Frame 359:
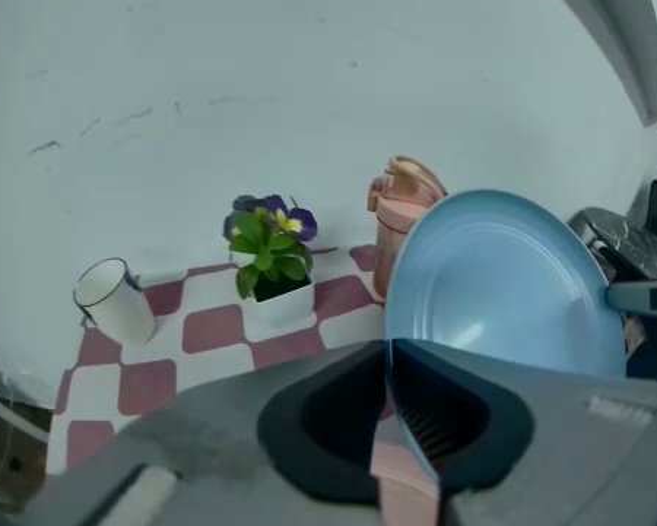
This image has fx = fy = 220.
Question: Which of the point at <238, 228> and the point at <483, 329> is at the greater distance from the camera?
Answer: the point at <238, 228>

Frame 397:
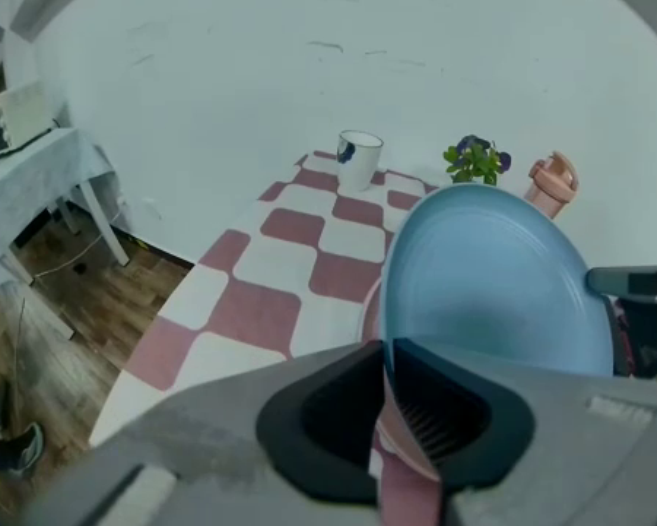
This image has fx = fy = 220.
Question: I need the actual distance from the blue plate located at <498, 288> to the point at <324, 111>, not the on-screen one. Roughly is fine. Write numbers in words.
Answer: forty-six centimetres

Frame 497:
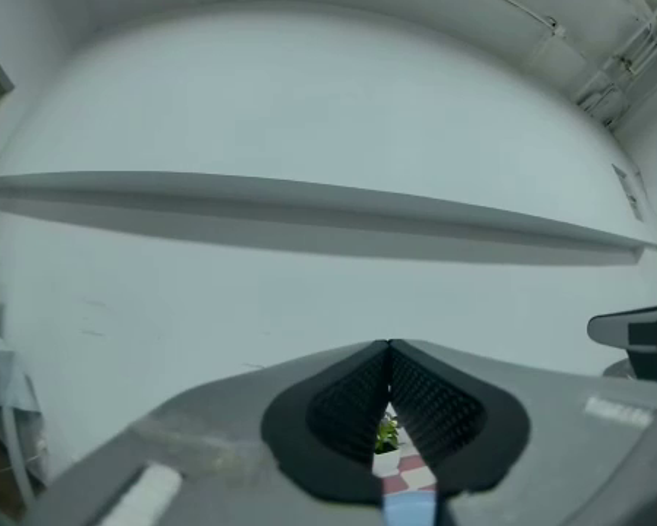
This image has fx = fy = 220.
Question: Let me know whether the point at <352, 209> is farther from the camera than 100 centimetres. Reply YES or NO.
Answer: NO

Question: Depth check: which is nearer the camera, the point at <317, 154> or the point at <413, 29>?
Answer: the point at <317, 154>

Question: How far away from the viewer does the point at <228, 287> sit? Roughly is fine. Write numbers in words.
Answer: sixty-six centimetres

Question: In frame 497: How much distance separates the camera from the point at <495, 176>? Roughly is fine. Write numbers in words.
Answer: sixty-one centimetres

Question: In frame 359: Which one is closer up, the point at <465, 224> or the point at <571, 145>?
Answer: the point at <465, 224>

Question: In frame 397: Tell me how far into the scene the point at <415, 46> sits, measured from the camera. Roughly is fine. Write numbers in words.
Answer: twenty-six centimetres

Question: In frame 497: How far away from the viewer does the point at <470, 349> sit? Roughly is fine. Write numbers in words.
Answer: sixty-three centimetres

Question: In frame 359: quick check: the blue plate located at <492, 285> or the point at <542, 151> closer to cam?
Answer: the blue plate located at <492, 285>

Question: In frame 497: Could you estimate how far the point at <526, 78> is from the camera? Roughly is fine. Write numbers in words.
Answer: ninety-one centimetres

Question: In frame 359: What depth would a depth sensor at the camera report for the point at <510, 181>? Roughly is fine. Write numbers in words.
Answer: thirty-eight centimetres

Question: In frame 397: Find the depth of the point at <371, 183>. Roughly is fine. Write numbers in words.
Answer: forty-one centimetres

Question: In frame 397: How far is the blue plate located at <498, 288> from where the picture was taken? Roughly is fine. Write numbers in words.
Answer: fifteen centimetres

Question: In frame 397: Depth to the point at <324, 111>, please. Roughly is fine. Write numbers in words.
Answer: forty-one centimetres

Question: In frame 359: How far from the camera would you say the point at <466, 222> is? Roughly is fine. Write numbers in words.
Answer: fifteen centimetres

